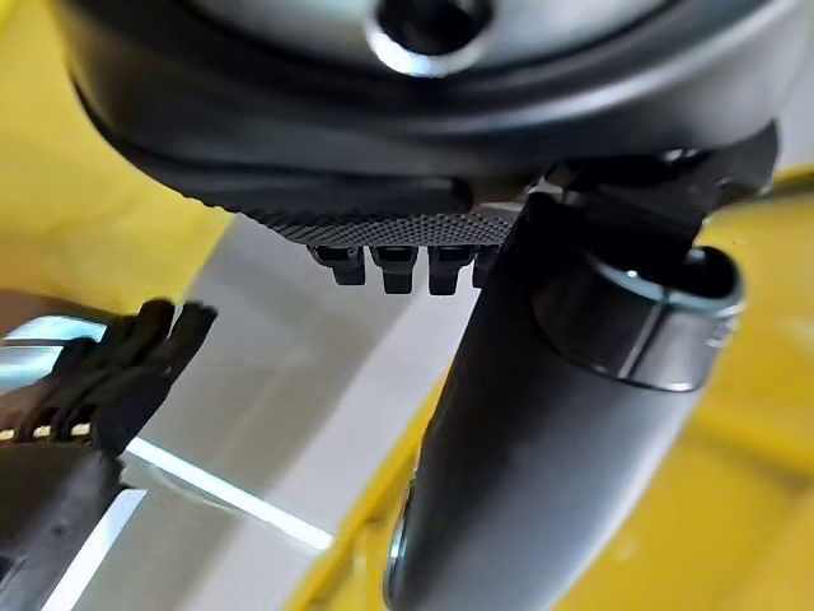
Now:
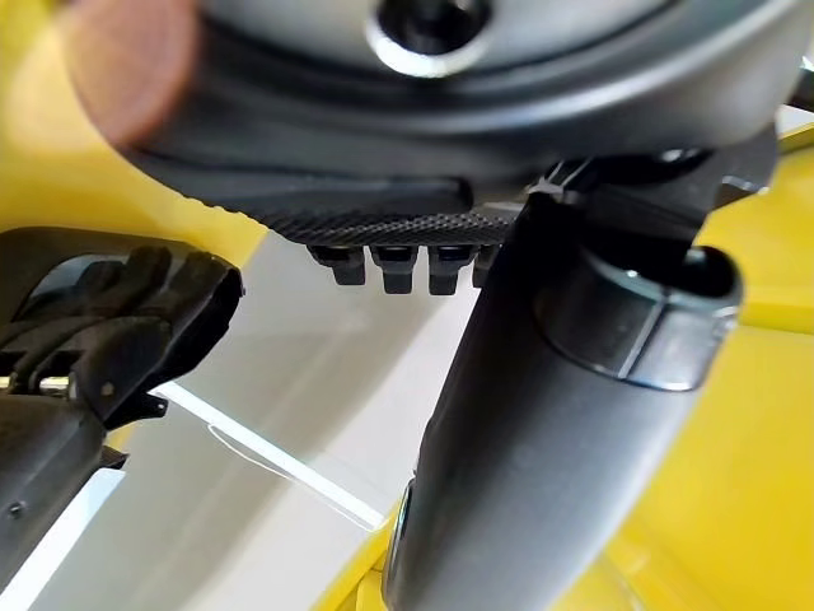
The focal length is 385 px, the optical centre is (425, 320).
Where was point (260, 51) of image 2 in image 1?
on the gripper
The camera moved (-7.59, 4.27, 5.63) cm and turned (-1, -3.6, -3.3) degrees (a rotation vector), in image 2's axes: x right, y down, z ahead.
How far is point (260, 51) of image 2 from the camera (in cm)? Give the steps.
Same point in image 1: it moves with the camera, so can't triangulate
Depth ≈ 4.2 cm
